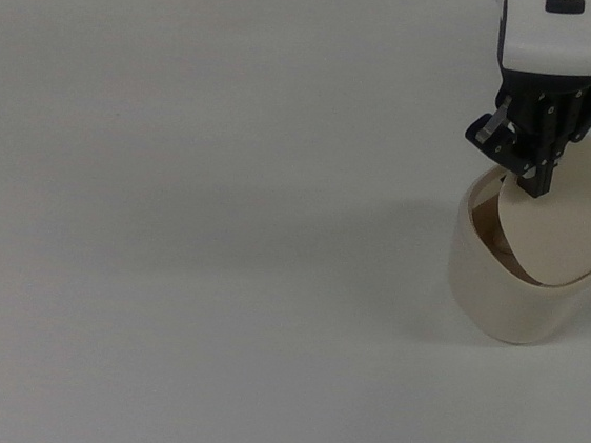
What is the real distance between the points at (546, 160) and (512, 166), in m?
0.037
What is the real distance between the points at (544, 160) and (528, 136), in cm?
2.6
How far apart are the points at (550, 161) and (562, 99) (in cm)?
6.2
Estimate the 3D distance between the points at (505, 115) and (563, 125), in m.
0.056
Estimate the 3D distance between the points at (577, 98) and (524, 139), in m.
0.051
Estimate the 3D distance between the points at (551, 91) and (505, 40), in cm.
9.0
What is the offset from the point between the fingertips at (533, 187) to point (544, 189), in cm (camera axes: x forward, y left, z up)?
-1.0, -0.6, -0.3
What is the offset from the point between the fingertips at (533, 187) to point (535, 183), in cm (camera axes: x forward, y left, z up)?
-1.9, 0.2, 0.1
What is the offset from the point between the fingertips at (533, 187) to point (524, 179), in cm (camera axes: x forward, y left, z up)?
-2.2, 1.2, 0.4
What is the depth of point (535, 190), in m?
0.722
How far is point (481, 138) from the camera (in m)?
0.648
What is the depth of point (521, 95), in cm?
62.7
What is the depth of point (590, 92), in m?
0.682
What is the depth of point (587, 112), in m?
0.686
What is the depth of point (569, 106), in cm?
65.6
